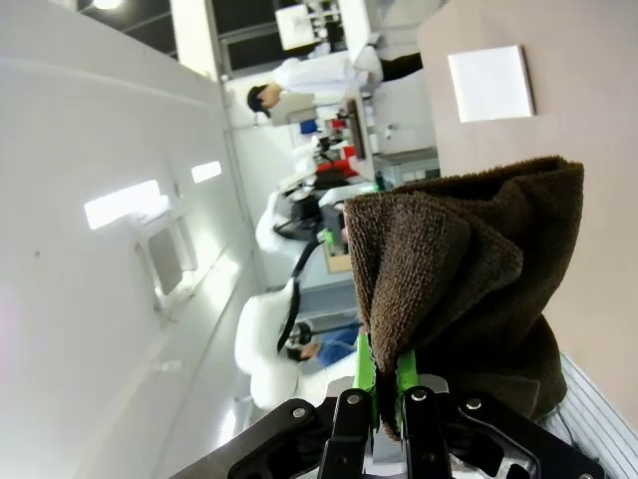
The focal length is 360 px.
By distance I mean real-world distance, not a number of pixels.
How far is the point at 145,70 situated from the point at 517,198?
348.0 cm

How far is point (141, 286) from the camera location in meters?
2.383

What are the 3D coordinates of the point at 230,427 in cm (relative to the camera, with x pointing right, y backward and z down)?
(-82.5, -326.9, 175.7)

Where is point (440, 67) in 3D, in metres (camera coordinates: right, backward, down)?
(0.285, -0.719, -0.414)

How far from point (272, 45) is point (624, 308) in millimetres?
5290

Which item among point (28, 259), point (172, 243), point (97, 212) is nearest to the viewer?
point (28, 259)

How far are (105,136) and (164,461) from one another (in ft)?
7.505

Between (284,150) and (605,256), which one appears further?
(284,150)

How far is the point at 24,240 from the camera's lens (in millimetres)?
1369

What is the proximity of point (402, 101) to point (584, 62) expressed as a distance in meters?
3.633

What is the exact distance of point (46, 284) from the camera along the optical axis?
58.31 inches

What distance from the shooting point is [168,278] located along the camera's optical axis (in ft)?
9.208

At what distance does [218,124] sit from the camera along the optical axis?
15.277ft

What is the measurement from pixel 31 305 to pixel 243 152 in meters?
3.924

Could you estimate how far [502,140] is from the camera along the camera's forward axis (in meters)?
0.543

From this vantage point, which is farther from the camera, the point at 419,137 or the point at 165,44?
the point at 165,44

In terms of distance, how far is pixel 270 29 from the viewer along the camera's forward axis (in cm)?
448.9

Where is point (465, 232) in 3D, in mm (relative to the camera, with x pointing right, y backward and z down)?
(46, -104, -6)

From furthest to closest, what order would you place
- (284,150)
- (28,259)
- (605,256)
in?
1. (284,150)
2. (28,259)
3. (605,256)

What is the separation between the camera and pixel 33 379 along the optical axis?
1246 millimetres

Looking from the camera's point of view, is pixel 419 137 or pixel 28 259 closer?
pixel 28 259

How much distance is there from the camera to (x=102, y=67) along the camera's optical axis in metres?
2.106
